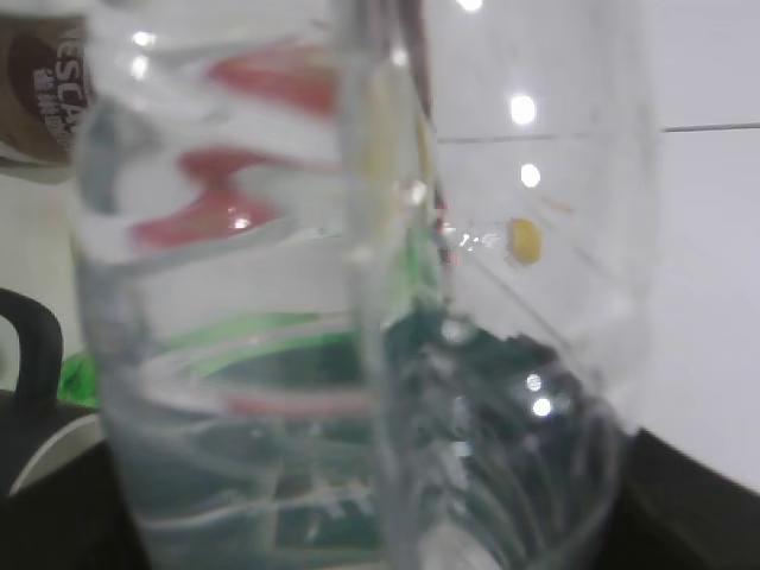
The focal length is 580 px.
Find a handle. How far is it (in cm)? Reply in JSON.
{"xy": [38, 329], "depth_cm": 15.7}
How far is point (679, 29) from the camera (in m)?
0.450
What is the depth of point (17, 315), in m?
0.154
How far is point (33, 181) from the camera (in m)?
0.240
